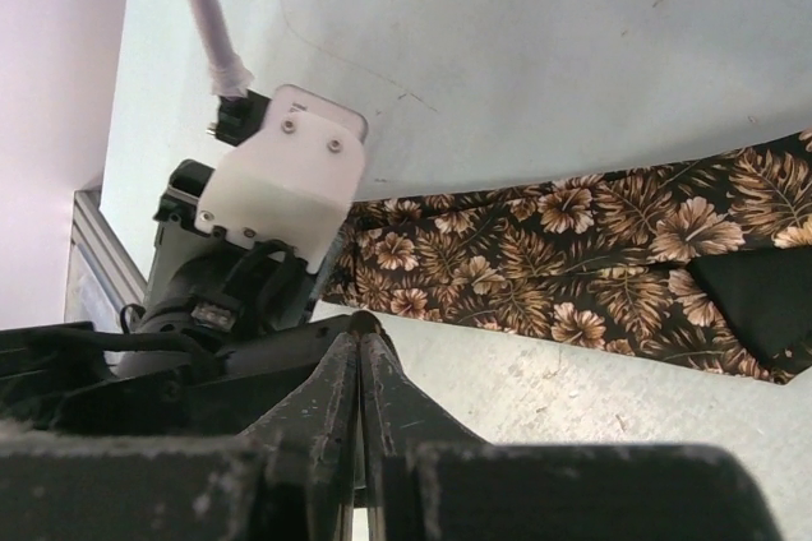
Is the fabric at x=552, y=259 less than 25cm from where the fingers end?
Yes
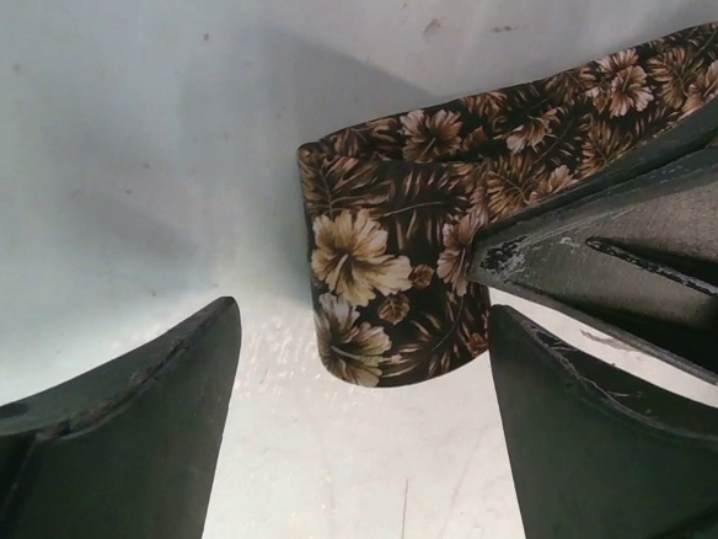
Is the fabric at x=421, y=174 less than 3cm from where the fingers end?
No
